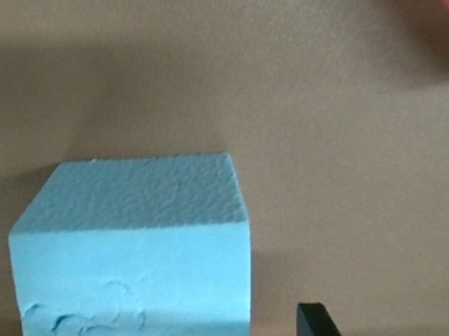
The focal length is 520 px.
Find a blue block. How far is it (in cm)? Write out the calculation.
Position in the image: (129, 249)
Edges: (18, 301), (250, 293)
Size in pixels = √((250 − 18)² + (301 − 293)²) = 232 px
Actual size ≈ 5.8 cm
Depth = focal length × actual size / size in pixels = 520 × 5.8 / 232 = 13.0 cm
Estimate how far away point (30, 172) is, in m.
0.185
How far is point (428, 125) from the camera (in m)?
0.179
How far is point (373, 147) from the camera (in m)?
0.181
